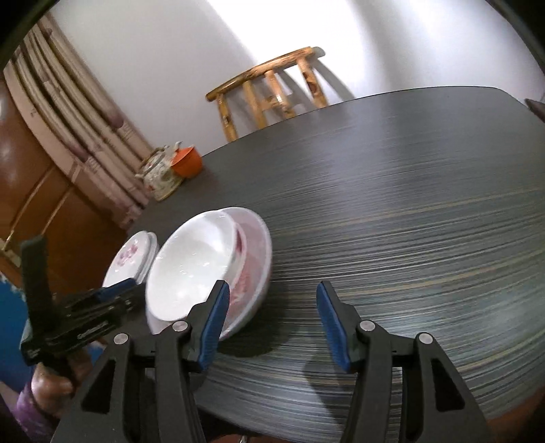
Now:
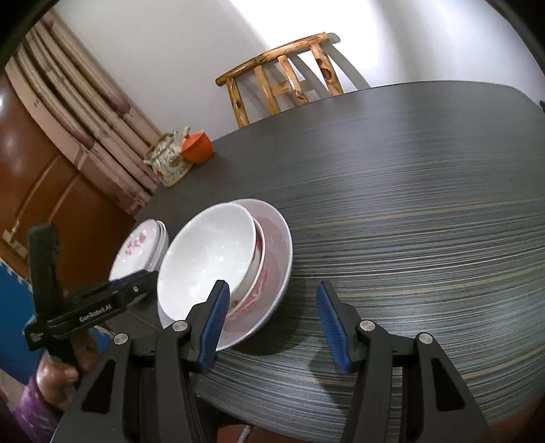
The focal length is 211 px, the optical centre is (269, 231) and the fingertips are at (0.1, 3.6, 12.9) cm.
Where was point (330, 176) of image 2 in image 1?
[316, 184]
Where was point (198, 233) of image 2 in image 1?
[184, 240]
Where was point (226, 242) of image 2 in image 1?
[211, 248]
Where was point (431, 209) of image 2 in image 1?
[414, 209]
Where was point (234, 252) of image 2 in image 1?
[218, 257]
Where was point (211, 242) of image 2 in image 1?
[197, 248]
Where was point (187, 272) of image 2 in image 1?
[175, 277]
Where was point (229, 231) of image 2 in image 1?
[213, 238]
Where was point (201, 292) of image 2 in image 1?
[190, 296]
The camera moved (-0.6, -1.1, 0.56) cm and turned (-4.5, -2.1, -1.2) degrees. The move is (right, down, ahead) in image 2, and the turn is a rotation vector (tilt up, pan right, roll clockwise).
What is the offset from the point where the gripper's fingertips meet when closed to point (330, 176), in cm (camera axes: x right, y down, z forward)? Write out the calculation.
Same point in image 1: (316, 184)
Lens distortion: too large to triangulate
Depth ≈ 25.5 cm
Right of the camera ≈ 7.8 cm
Down from the camera ≈ -7.0 cm
Offset = (right, down, depth) - fingertips = (7.8, -7.0, 25.5) - (0.1, 3.6, 12.9) = (7.7, -10.6, 12.6) cm
Between the fingers? no
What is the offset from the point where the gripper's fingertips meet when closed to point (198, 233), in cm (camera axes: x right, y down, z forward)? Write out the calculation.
Same point in image 1: (184, 240)
Lens distortion: small
Corrected for the turn = (184, 240) rotated by (4.5, 2.1, 1.2) degrees = (193, 222)
Shift in y = 222 - 233 = -11 px
Pixels from centre = 222 - 231 = -9 px
Depth = (focal length * move down - pixels from centre * move ahead) / shift = (211 * (-1.1) - (-9) * 0.56) / (-11) = (-232.1 - (-5.04)) / (-11) = -227.06 / (-11) = 20.6 cm
Right of the camera ≈ -7.3 cm
Down from the camera ≈ 0.2 cm
Offset = (right, down, depth) - fingertips = (-7.3, 0.2, 20.6) - (0.1, 3.6, 12.9) = (-7.4, -3.4, 7.7) cm
Between the fingers? no
